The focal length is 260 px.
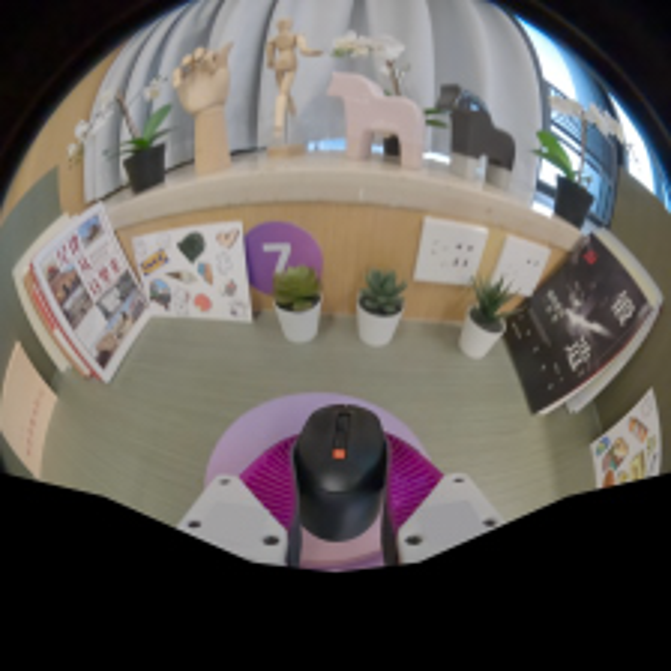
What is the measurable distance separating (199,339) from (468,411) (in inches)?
15.14

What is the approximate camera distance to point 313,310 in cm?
31.9

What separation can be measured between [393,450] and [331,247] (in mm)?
260

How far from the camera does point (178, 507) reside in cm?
18.7

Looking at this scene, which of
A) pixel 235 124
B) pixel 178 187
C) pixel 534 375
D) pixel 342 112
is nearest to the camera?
pixel 178 187

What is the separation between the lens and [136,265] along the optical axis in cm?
33.8

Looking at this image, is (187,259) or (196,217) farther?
(187,259)

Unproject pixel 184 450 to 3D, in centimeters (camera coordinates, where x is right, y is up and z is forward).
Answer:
(-17.1, -13.1, 23.7)

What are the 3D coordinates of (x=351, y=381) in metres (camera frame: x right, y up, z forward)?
(0.019, -0.057, 0.314)

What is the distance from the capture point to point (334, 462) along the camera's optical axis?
10.8 cm

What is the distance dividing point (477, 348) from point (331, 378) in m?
0.205

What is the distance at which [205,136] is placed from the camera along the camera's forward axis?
0.834 ft

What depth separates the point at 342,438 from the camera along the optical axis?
12.1 cm

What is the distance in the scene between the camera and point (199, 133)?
249 millimetres

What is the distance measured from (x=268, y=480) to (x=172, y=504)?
8.19 inches

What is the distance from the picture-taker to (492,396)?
0.294m

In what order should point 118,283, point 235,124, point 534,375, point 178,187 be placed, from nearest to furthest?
point 178,187
point 534,375
point 118,283
point 235,124

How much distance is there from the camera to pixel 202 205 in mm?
277

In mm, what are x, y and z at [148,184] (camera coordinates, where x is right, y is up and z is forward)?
(-317, 253, 294)

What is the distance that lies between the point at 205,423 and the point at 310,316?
18.4 centimetres

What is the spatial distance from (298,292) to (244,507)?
0.266 meters

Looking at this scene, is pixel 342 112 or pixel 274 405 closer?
pixel 274 405

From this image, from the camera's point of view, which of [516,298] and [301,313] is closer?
[301,313]
